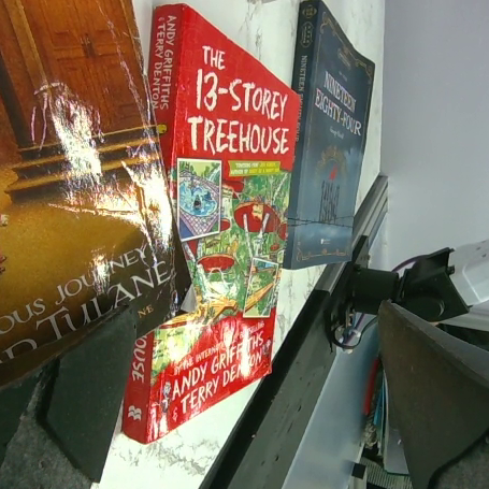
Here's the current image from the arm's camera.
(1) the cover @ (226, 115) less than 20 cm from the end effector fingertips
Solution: Yes
